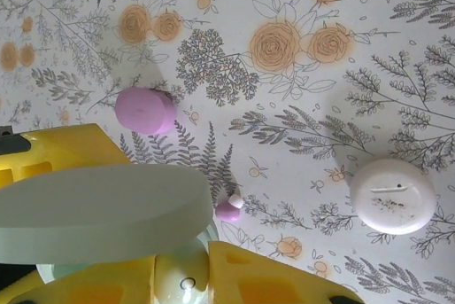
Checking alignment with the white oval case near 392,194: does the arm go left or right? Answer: Right.
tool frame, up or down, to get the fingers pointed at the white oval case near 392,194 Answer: Down.
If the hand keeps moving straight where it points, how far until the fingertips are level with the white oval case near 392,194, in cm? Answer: 11.1 cm.
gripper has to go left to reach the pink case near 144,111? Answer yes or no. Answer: Yes.
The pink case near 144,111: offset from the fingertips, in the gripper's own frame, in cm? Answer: Left: 2.9 cm, down: 4.7 cm and forward: 22.1 cm.
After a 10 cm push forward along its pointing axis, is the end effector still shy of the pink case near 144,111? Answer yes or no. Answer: Yes.
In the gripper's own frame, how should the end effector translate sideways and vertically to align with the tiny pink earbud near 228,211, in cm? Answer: Right: 4.4 cm and down: 11.6 cm.
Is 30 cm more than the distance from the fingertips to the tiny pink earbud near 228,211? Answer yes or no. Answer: Yes.
